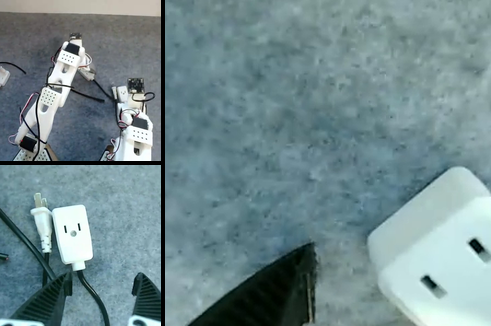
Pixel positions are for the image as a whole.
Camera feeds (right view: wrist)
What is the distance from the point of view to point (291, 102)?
0.122 meters

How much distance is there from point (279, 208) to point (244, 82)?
33 millimetres

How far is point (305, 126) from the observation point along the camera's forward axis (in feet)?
0.403

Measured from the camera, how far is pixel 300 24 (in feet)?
0.386

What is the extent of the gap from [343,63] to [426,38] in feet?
0.066

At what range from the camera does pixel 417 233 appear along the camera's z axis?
4.58 inches

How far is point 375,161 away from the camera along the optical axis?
0.125m

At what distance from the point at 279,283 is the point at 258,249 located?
0.018 m

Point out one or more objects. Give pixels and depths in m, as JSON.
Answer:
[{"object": "white outlet socket", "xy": [474, 284], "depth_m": 0.116}]

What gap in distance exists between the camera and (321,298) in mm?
134

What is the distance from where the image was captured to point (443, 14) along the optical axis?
11.7 centimetres

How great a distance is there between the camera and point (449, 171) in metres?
0.122

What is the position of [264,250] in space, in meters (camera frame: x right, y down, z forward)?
(-0.017, 0.023, 0.130)

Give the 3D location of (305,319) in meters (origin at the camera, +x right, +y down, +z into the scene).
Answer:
(-0.006, 0.040, 0.125)

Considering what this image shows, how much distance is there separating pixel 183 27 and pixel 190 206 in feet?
0.142
